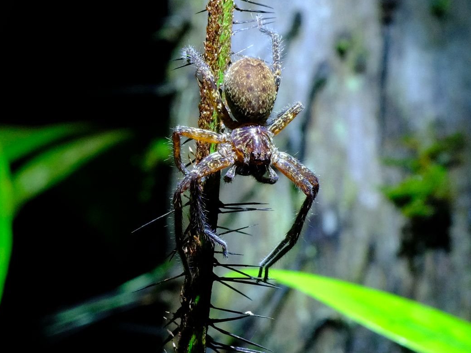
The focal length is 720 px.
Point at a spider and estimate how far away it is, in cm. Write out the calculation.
Location: (247, 138)
Edges: (260, 26), (265, 280)
Size in pixels = sqrt((265 - 260)^2 + (280 - 26)^2) = 254 px
Physical size: about 6.8 cm
Depth = focal length * physical size / size in pixels = 720 * 6.8 / 254 = 19.3 cm
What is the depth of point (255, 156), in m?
0.196
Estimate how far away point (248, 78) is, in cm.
19.0
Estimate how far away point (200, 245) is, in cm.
14.3
